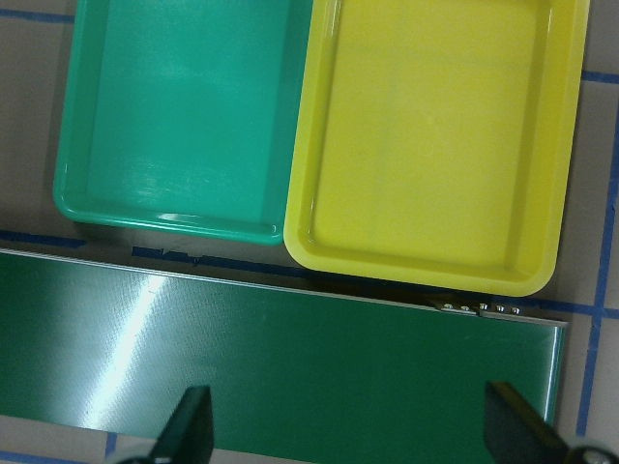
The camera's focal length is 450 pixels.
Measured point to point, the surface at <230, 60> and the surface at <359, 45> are 0.13 m apart.
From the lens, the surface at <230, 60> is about 0.47 m away.
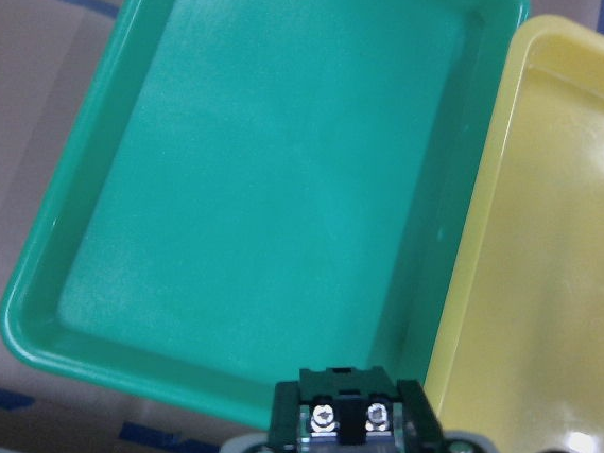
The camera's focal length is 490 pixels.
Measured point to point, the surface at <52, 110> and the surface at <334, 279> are 0.20 m apart.
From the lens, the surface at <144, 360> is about 0.28 m away.
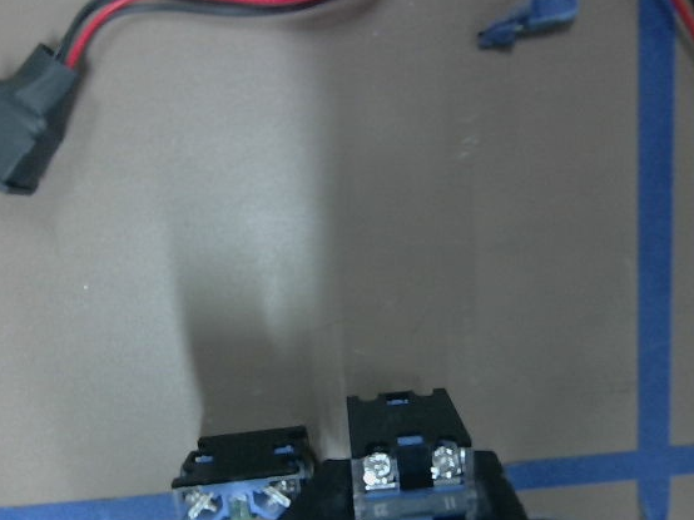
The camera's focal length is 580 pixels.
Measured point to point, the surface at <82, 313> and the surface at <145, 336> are 0.02 m apart.
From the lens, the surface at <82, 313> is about 0.17 m away.
